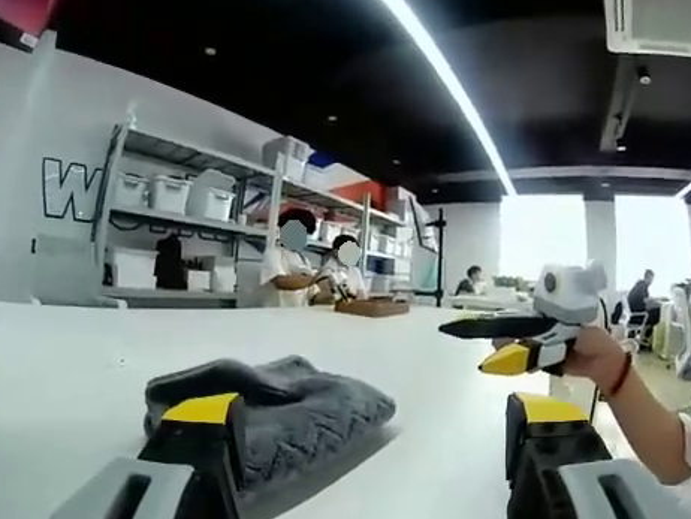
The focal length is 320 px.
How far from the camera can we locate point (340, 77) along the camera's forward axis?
2679mm

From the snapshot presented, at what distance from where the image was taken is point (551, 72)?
2164mm

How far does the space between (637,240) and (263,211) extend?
230.63 inches

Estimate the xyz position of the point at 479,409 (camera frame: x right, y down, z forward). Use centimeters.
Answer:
(18.5, 21.1, 38.1)

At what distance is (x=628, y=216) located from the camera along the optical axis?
151.56 inches

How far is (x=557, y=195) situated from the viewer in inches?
180.06

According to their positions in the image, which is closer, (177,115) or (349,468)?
(349,468)

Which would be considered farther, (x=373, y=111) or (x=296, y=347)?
(x=373, y=111)

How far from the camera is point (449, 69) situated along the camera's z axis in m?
2.06

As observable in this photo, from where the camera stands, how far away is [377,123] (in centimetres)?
350.7

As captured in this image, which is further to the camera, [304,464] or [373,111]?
[373,111]

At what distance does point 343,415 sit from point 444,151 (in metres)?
4.44

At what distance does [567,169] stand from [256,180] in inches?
180.83

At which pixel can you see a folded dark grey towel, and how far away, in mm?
[284, 416], 253 mm

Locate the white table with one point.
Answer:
(38, 377)

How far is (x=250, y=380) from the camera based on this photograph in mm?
295

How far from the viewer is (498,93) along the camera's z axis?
8.913 ft

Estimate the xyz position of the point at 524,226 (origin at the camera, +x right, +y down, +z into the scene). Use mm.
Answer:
(3040, -570, 4788)

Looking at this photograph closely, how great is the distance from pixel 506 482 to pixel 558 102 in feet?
12.31
